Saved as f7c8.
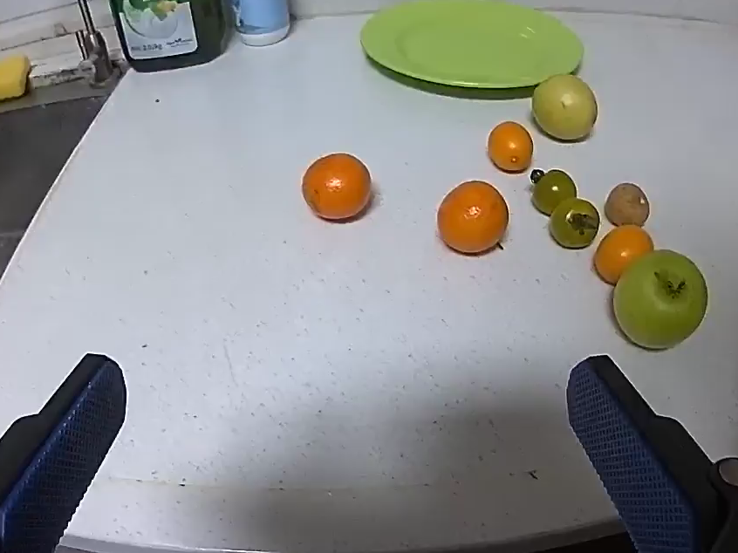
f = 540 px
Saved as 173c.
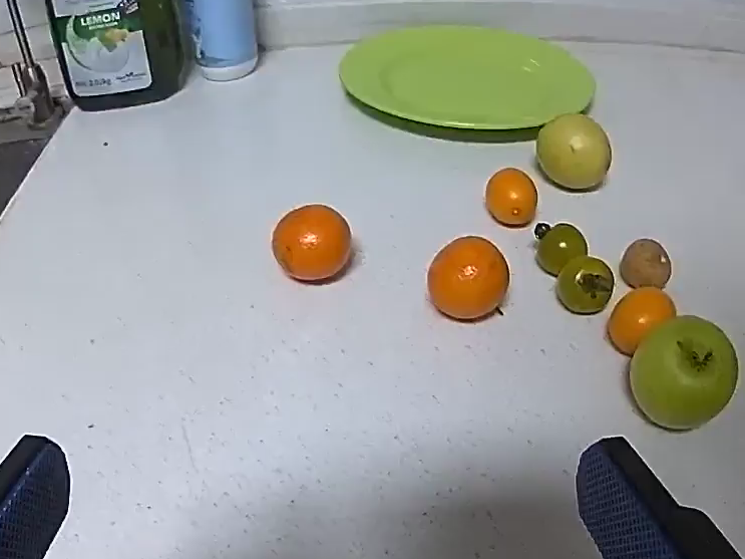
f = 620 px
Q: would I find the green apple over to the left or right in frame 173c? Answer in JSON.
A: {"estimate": "right"}
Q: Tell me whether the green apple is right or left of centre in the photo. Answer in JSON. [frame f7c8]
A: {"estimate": "right"}
